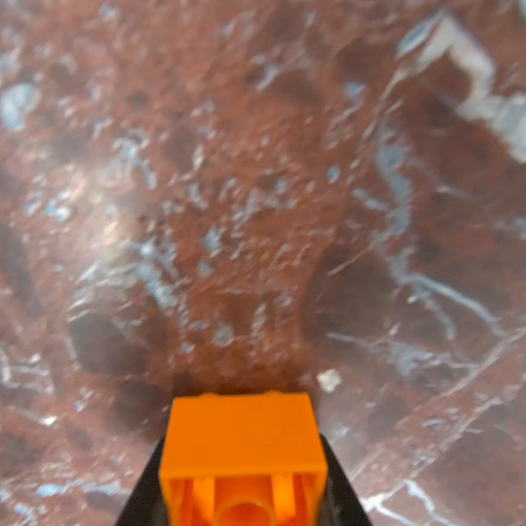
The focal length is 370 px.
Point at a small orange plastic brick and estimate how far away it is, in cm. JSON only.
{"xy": [243, 458], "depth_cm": 7.2}
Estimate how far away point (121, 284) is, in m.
0.08
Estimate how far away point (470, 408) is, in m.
0.10
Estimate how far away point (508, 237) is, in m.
0.08
